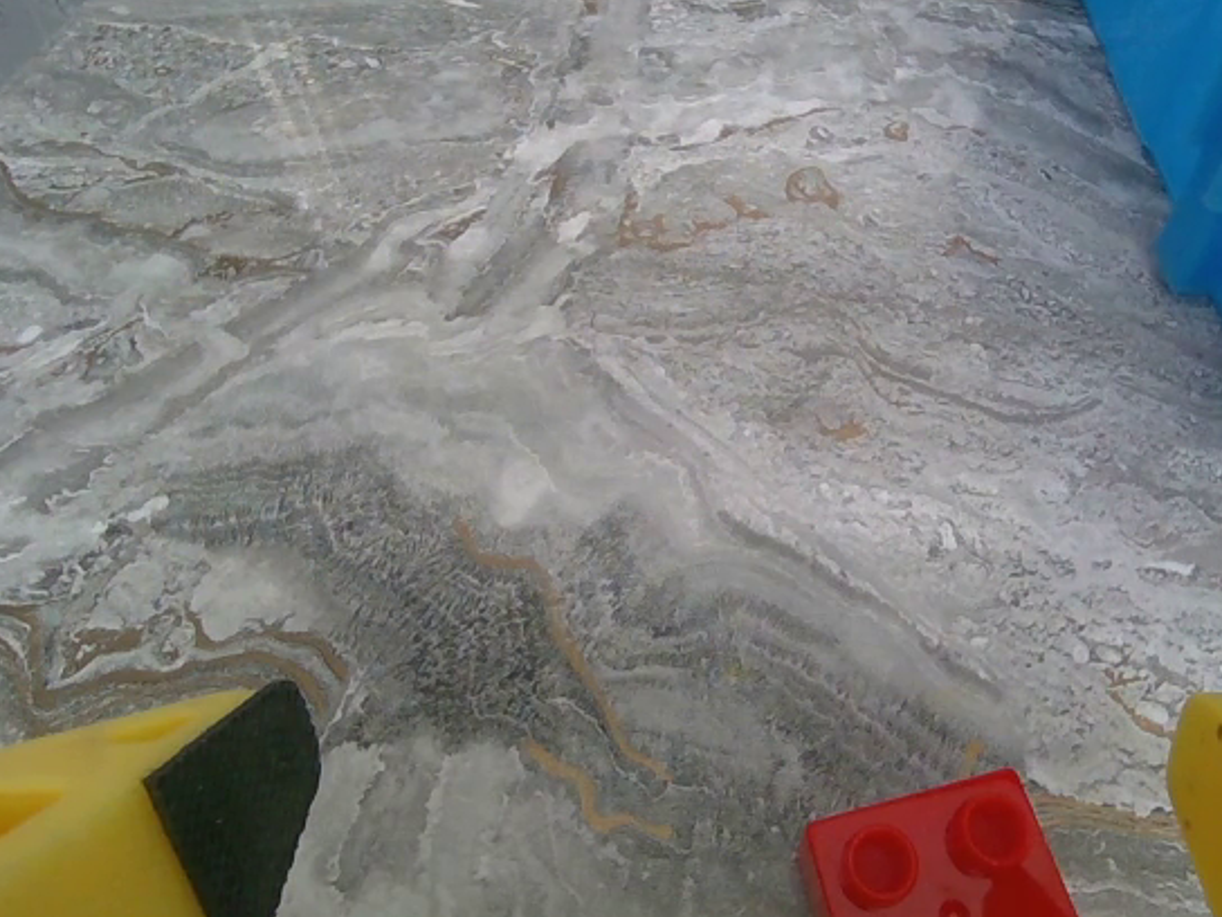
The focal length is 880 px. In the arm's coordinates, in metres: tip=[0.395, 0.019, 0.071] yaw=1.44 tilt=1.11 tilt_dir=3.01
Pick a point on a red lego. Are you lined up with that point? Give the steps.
Red lego: at (937, 870)
Spot straight below the gripper: (731, 856)
Offset right in the picture: about 0.027 m
Offset up in the picture: about -0.006 m
Picture right, in the arm's axes = (cos(yaw), sin(yaw)) = (cos(1.44), sin(1.44)) = (0.130, 0.991)
Picture up, in the arm's axes = (-sin(yaw), cos(yaw)) = (-0.991, 0.130)
Move = offset right * picture right + offset up * picture up = 0.027 * (0.130, 0.991) + (-0.006) * (-0.991, 0.130) = (0.009, 0.026) m
Target = tip + move = (0.395, 0.019) + (0.009, 0.026) = (0.404, 0.045) m
Length of the move = sqrt(0.009^2 + 0.026^2) = 0.028 m
Lined up (within 0.02 m)? 0.028 >= 0.02, so no
